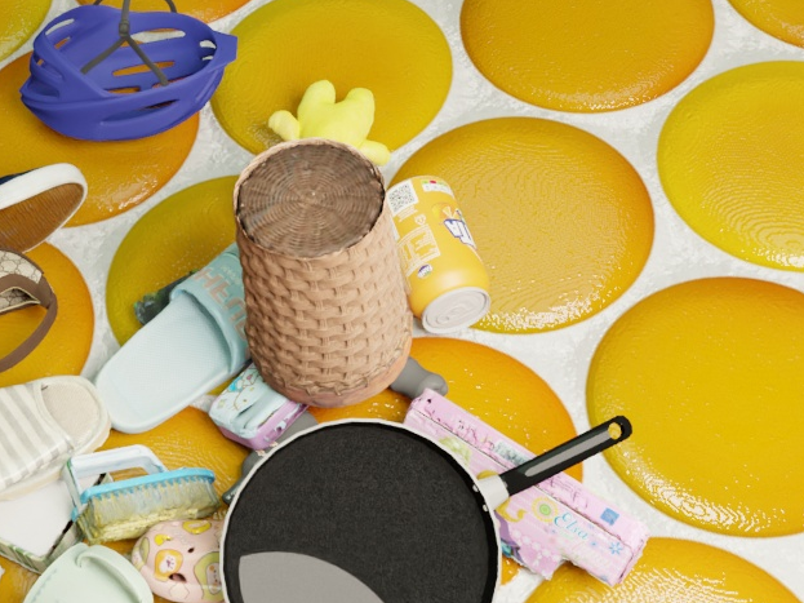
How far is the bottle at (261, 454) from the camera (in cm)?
109.1
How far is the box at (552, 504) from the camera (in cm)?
101.8
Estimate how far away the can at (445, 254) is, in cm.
114.3
